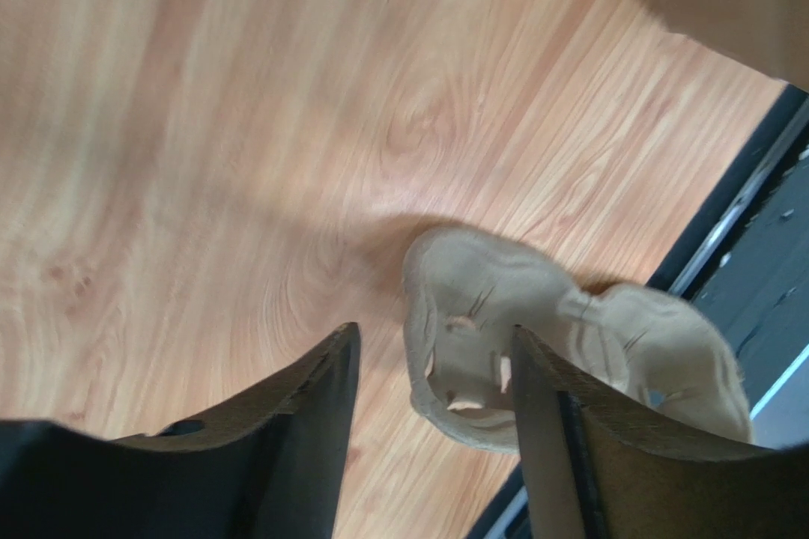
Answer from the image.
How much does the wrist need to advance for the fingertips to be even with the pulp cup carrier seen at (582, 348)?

about 45 millimeters

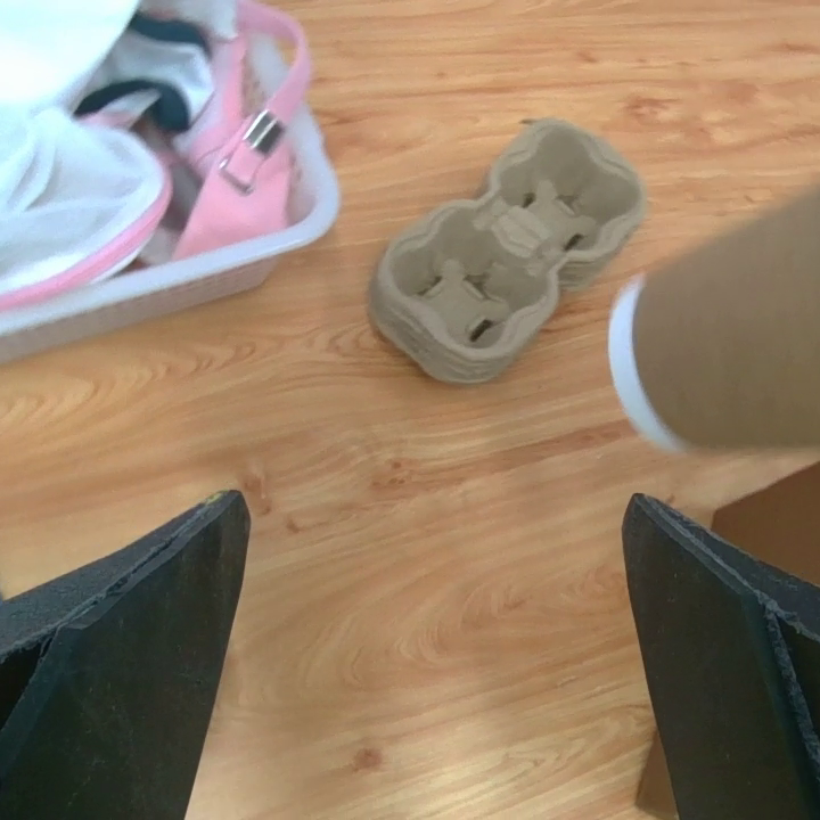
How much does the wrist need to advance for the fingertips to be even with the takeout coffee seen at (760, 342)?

about 58 millimeters

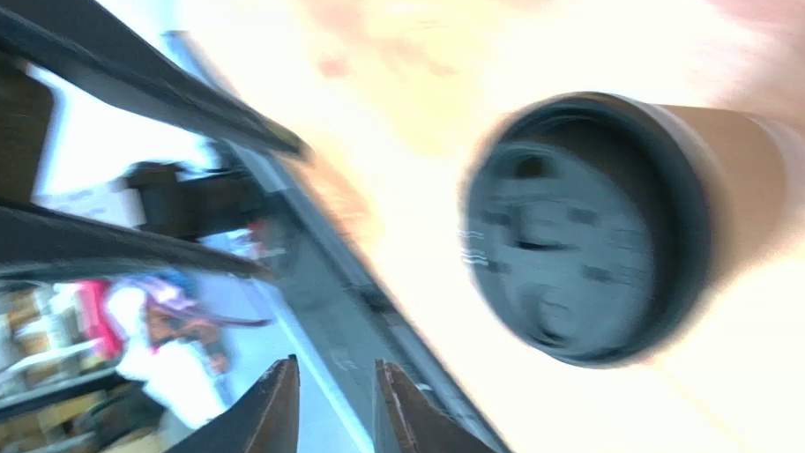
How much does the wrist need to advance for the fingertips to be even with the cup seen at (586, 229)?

about 42 millimeters

